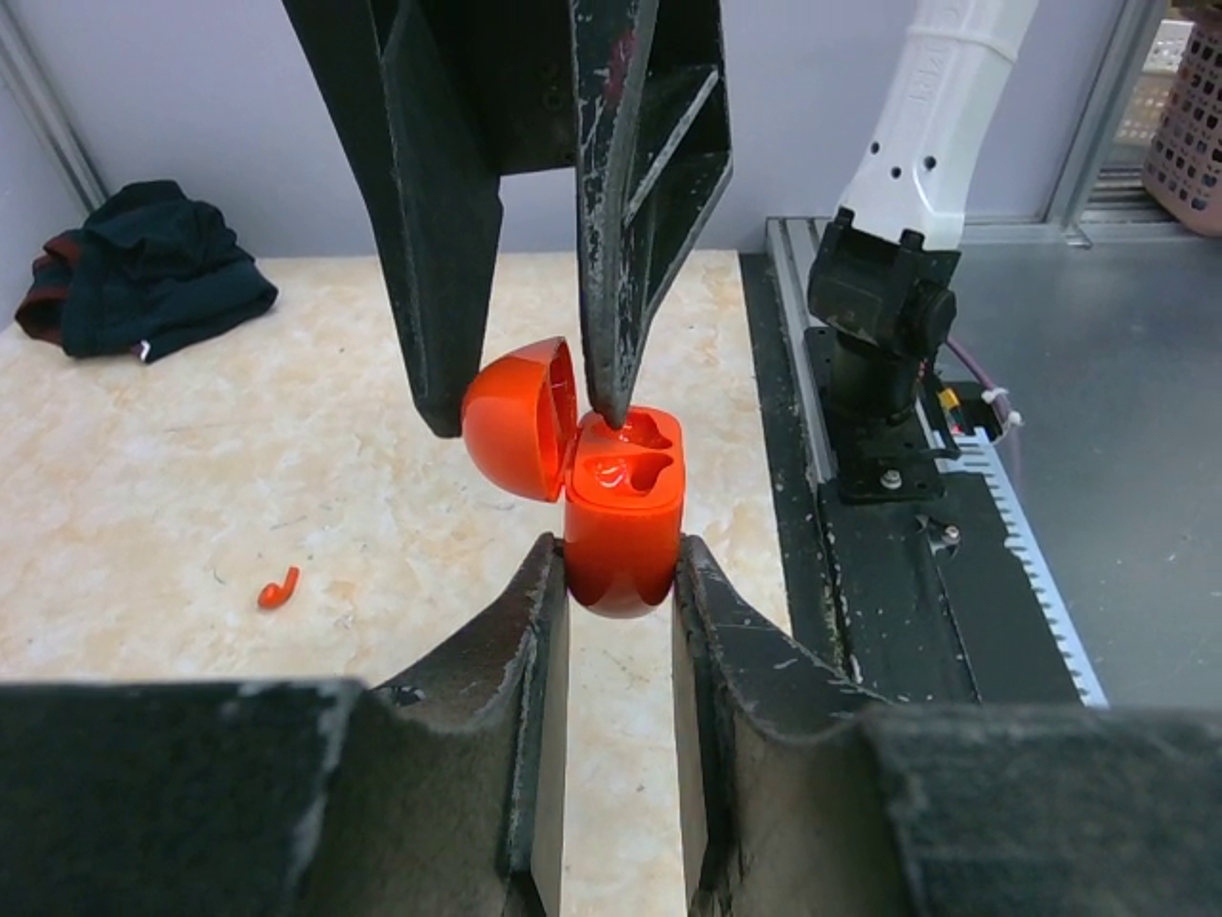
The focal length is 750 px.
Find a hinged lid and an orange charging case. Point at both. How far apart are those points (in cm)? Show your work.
Hinged lid: pixel (520, 417), depth ≈ 11.6 cm
Orange charging case: pixel (623, 516), depth ≈ 11.7 cm
Offset across the image ≈ 2.2 cm
Depth offset = 11.7 − 11.6 = 0.1 cm
Straight-line distance = √(offset across the image² + depth offset²) = √(2.2² + 0.1²) = 2.2 cm
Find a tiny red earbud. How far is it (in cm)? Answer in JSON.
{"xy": [279, 593], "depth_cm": 45.7}
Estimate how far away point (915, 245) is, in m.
0.433
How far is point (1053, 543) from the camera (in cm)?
46.6
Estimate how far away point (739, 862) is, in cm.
6.7
